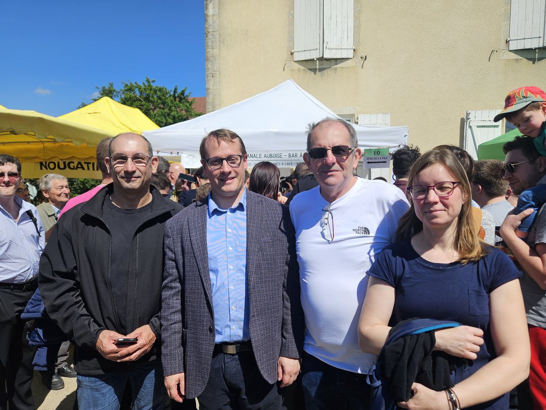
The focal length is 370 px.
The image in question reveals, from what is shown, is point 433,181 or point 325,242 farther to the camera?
point 325,242

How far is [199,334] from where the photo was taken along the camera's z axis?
179 cm

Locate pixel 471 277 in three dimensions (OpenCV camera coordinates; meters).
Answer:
(0.74, 0.27, 1.37)

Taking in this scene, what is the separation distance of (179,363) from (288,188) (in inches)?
157

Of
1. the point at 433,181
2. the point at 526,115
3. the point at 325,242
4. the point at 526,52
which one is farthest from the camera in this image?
the point at 526,52

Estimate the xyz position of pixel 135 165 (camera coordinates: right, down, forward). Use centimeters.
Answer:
(-75, -22, 204)

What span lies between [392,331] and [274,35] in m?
8.38

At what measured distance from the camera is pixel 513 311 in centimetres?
133

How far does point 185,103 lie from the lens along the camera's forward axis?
861 inches

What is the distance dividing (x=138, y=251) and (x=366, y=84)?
7.45 metres

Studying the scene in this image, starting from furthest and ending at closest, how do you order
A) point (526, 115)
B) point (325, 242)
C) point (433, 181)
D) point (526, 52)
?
point (526, 52), point (526, 115), point (325, 242), point (433, 181)

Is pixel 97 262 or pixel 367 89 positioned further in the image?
pixel 367 89

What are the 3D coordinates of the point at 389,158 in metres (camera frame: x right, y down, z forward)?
(1.59, -0.63, 5.05)

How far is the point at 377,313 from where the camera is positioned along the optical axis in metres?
1.48

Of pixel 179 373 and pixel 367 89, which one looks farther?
pixel 367 89

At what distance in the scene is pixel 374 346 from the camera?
1.45 m

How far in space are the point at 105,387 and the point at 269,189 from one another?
207cm

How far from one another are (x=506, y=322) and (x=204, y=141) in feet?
5.18

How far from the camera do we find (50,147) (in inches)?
230

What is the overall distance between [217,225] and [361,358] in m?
0.95

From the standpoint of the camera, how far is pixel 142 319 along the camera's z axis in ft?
6.54

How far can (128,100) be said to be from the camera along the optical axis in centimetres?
2103

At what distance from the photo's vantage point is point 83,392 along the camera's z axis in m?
1.99
